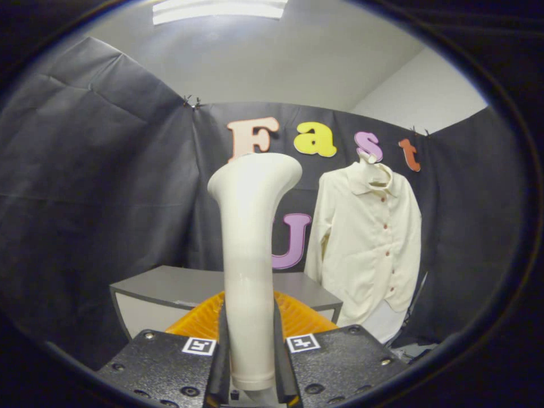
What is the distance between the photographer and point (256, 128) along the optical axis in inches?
35.89

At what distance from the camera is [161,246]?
0.581 metres

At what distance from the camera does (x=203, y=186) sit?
0.823m

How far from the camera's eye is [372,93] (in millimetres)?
1708

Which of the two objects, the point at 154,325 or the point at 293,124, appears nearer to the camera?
the point at 154,325

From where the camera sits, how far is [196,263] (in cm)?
73.0

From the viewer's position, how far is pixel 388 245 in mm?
511

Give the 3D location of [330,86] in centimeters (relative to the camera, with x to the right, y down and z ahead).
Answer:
(77.4, -165.4, 176.9)

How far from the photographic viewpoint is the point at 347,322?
42.8cm

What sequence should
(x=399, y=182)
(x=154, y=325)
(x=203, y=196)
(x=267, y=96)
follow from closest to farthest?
(x=154, y=325) < (x=399, y=182) < (x=203, y=196) < (x=267, y=96)

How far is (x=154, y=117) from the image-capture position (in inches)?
22.88

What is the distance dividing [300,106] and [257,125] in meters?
0.341

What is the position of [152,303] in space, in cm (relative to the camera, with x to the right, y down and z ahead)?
(-24.4, 24.0, 27.4)

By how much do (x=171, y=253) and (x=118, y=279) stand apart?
0.254m

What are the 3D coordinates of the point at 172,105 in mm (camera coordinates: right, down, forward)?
(-472, -573, 700)

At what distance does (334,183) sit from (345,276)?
1.067 feet

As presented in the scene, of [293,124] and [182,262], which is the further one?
[293,124]

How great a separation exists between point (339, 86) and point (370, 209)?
2161 mm

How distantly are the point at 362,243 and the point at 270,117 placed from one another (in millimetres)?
841

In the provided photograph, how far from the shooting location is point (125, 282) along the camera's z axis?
0.325 meters

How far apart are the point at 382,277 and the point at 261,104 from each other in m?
1.146

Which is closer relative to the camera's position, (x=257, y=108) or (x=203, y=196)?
(x=203, y=196)

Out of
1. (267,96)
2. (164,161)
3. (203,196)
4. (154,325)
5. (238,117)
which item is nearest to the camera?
(154,325)
